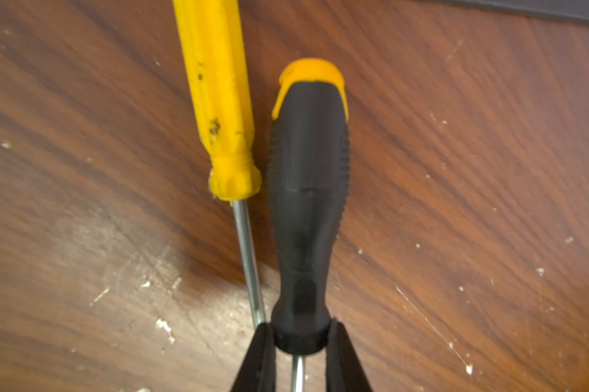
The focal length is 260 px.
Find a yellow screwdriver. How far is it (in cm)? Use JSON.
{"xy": [212, 59], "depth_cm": 7.6}
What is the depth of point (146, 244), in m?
0.096
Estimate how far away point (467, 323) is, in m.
0.148
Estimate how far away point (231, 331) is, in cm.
11.2
